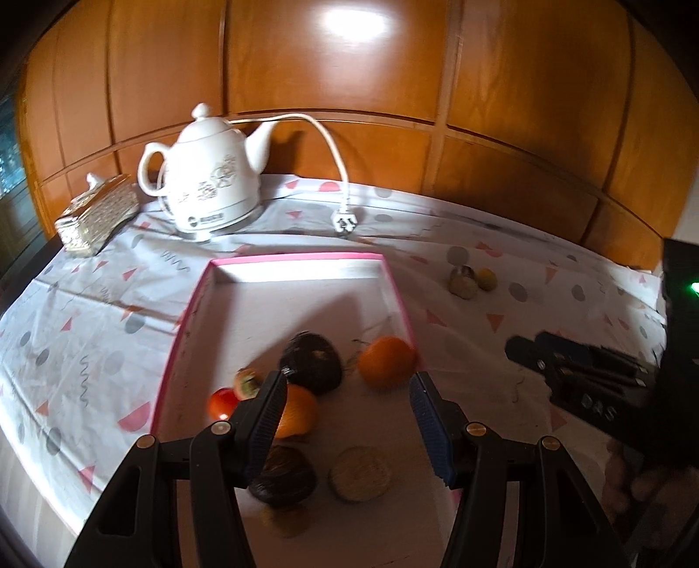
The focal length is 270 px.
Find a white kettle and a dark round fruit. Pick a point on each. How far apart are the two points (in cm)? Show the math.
White kettle: at (214, 166), depth ≈ 28.8 cm
Dark round fruit: at (309, 361), depth ≈ 17.8 cm
Difference in the image plane ≈ 26.5 cm
Depth difference = 28.8 - 17.8 = 11.0 cm
Distance = sqrt(difference in the image plane^2 + depth difference^2) = sqrt(26.5^2 + 11.0^2) = 28.7 cm
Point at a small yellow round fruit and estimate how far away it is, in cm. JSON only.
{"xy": [486, 278], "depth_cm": 30.2}
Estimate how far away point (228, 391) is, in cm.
16.0
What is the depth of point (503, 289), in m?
0.314
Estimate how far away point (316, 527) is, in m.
0.121
